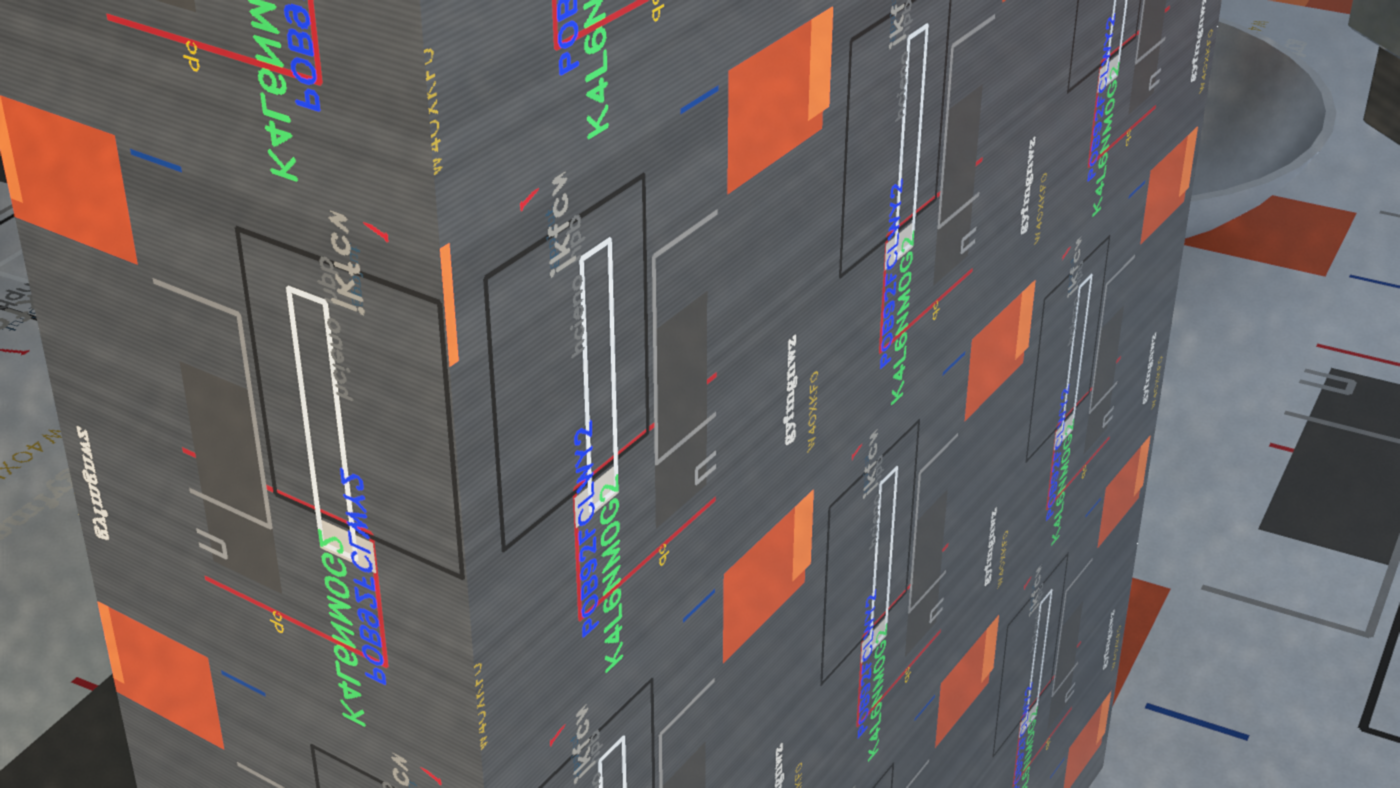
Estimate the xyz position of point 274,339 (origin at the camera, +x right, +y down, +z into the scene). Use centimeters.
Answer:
(-3.8, -0.5, 17.3)

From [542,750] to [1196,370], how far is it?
0.36 metres

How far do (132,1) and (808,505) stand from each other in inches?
4.03

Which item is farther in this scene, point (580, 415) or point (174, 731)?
point (174, 731)

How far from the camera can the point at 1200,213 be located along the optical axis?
53.3 centimetres

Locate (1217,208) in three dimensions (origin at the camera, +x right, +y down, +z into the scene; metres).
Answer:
(0.142, -0.051, 0.534)

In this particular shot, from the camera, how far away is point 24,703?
41.3 cm

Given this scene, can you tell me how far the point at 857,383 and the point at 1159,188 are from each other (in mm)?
99

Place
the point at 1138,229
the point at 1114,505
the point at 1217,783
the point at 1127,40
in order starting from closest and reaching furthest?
the point at 1127,40
the point at 1138,229
the point at 1114,505
the point at 1217,783

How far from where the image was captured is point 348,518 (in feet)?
0.59

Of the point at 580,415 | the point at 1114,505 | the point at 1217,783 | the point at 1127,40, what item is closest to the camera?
the point at 580,415

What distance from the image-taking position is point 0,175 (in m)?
0.62

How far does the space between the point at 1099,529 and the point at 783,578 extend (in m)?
0.12

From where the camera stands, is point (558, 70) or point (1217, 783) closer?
point (558, 70)

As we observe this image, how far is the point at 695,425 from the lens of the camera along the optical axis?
0.660 ft

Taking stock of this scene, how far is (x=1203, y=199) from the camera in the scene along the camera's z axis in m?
0.53

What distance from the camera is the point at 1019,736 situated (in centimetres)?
33.8

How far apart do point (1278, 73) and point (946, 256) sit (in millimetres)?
404

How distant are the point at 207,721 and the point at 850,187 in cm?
9.1

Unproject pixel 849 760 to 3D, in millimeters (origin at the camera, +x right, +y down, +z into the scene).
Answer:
(21, 51, 270)

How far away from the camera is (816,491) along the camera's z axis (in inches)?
9.15

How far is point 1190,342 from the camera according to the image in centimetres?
53.6
